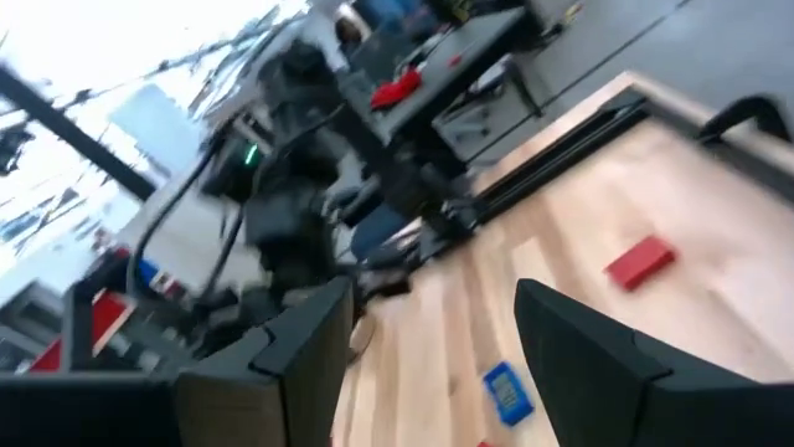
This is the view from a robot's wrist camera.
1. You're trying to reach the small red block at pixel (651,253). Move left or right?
Right.
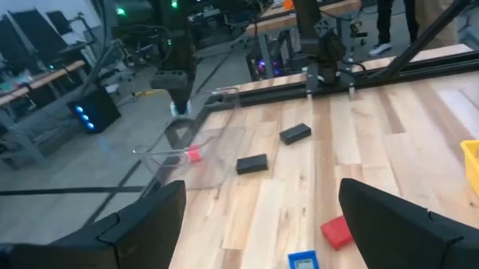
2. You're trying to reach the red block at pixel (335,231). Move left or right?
Right.
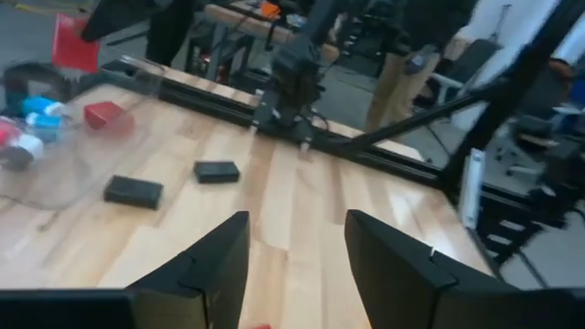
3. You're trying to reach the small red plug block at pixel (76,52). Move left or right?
Left.
